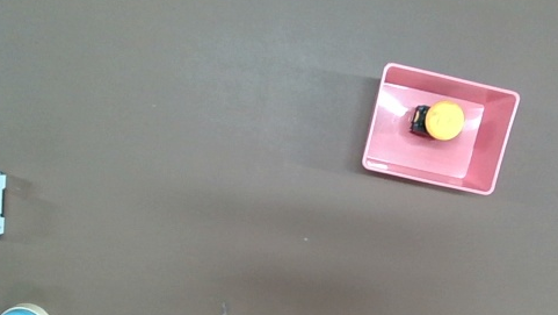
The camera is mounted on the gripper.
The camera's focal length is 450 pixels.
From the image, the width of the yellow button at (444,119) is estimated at 4.0 centimeters.
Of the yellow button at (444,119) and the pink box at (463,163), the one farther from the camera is the pink box.
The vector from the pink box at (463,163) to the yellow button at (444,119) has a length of 10.9 centimeters.
